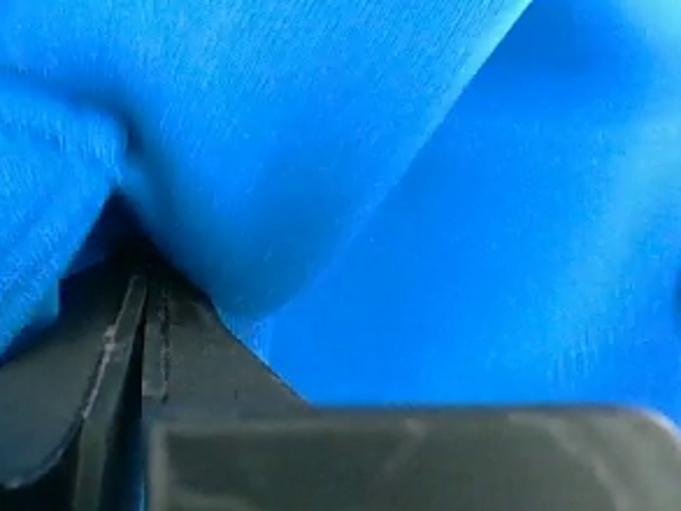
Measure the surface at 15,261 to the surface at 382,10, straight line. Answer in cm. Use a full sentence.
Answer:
The straight-line distance between the surface at 15,261 and the surface at 382,10 is 6.5 cm.
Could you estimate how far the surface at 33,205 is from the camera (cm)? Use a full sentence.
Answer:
Looking through the camera, the surface at 33,205 is about 10.8 cm away.
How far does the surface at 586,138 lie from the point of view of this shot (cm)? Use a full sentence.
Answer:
In camera coordinates, the surface at 586,138 has a depth of 18.9 cm.
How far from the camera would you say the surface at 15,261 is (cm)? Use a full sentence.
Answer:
In camera coordinates, the surface at 15,261 has a depth of 10.6 cm.
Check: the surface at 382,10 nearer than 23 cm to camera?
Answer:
Yes.
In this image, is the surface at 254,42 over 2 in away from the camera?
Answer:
Yes.
